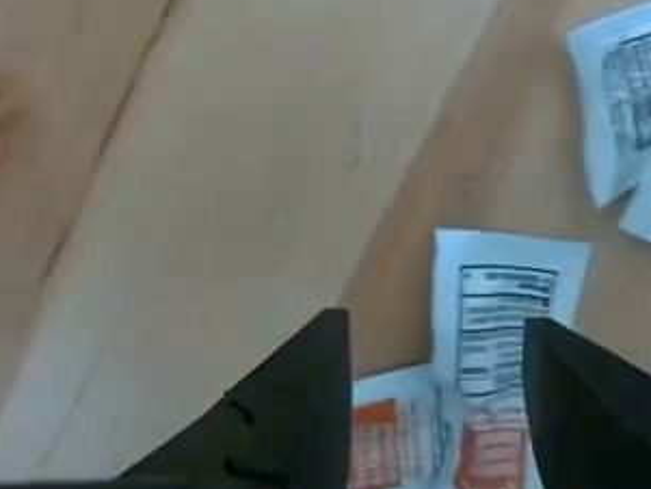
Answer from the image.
Q: Figure out whether pixel 234,83 or pixel 219,418 is nearer the camera.
A: Pixel 219,418.
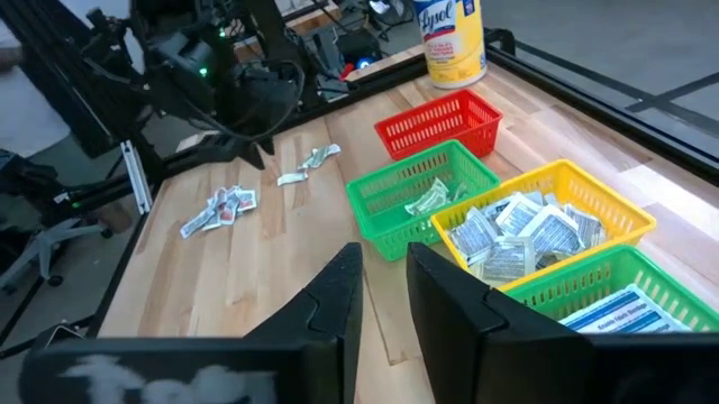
Q: Figure out whether pixel 36,190 or pixel 656,51 is nearer the camera.
A: Pixel 36,190.
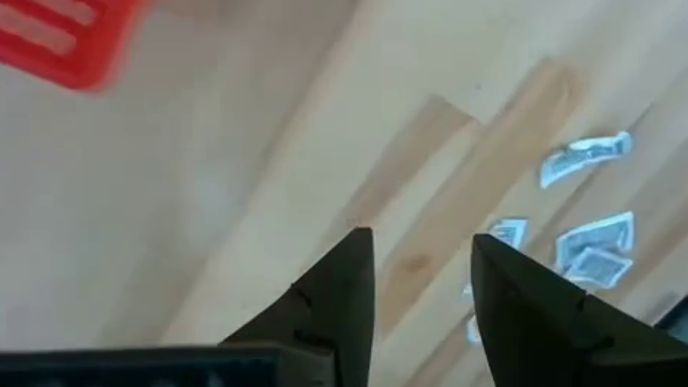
Q: Figure out whether pixel 613,340 or pixel 31,310 is nearer the camera.
A: Pixel 613,340.
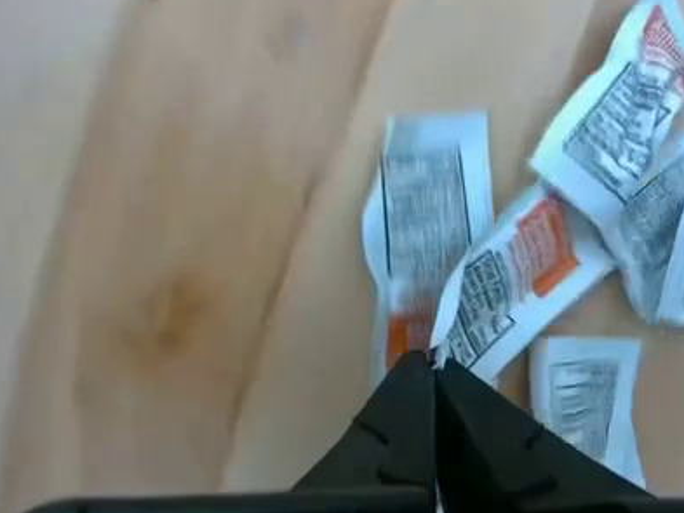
Q: Figure out whether pixel 576,486 or pixel 509,0 is nearer the camera.
A: Pixel 576,486.
